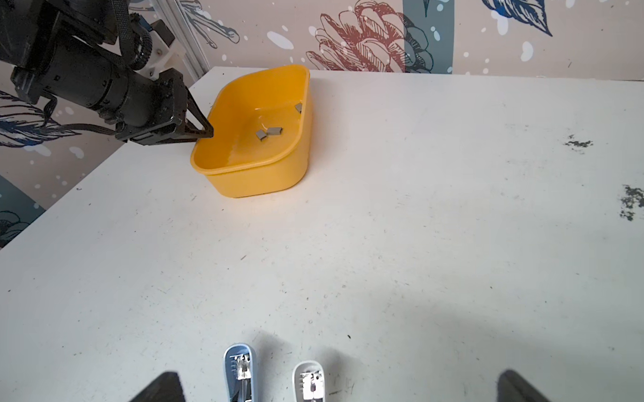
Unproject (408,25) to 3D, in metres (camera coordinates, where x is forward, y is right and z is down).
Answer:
(0.554, 0.154, -0.289)

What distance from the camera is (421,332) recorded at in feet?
0.945

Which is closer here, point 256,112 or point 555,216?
point 555,216

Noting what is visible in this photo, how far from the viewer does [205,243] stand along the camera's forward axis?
434 mm

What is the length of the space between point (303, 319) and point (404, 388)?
11.4 cm

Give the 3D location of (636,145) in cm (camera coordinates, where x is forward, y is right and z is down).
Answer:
(35.2, 36.9, -6.1)

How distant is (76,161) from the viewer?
26.74 inches

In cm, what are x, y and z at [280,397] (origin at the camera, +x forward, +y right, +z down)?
(28.7, -3.7, 16.6)

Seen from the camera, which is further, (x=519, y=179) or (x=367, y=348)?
(x=519, y=179)

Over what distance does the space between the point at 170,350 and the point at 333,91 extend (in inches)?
18.33

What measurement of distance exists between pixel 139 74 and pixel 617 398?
534 mm

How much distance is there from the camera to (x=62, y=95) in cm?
32.1

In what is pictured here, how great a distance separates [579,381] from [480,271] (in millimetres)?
108

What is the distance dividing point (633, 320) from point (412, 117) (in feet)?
1.132

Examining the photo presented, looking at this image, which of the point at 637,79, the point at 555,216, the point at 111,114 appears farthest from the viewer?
the point at 637,79

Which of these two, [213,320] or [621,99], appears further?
[621,99]

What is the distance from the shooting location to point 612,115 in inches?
15.36

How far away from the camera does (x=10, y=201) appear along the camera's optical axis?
605mm

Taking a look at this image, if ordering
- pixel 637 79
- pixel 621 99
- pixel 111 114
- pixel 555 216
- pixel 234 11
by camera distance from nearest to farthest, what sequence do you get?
pixel 555 216 < pixel 111 114 < pixel 621 99 < pixel 637 79 < pixel 234 11

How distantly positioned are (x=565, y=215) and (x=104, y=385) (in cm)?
51.1

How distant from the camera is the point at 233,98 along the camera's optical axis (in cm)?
57.7

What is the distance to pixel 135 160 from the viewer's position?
0.624 m

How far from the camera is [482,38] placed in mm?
509
